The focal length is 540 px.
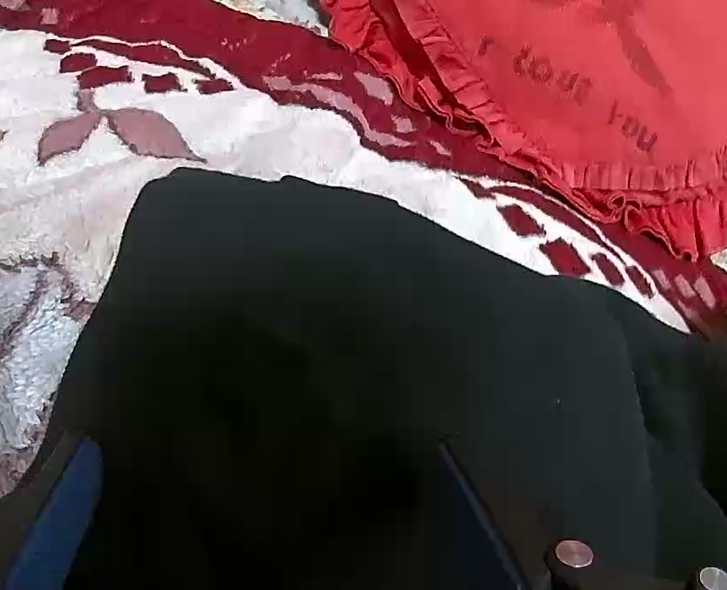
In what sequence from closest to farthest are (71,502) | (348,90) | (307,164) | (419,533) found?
1. (71,502)
2. (419,533)
3. (307,164)
4. (348,90)

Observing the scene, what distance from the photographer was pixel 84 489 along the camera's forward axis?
0.298 feet

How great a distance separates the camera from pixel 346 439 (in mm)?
120

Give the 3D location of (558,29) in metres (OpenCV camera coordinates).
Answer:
(0.127, -0.163, 0.290)

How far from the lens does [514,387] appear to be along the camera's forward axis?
0.141 meters

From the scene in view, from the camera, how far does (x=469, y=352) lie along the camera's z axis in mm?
139

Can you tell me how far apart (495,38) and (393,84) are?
0.235 ft

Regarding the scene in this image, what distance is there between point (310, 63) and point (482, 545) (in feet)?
0.958

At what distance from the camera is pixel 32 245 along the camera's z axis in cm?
16.2

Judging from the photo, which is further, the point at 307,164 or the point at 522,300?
the point at 307,164

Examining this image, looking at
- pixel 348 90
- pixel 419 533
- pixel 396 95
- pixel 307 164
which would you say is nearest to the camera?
pixel 419 533

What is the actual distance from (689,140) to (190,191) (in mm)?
345

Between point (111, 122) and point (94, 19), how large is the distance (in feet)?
0.411

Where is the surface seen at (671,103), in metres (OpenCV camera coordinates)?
(0.216, -0.129, 0.307)

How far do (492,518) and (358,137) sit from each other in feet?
0.667

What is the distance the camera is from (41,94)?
221 millimetres

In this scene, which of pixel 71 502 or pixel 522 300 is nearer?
pixel 71 502

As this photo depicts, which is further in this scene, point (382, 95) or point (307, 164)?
point (382, 95)

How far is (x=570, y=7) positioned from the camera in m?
0.287

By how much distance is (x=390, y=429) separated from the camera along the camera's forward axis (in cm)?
12.4

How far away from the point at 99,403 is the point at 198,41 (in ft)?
0.883

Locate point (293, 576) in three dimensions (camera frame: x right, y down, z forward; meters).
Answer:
(-0.014, 0.063, 0.108)

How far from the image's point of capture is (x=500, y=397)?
5.43 inches
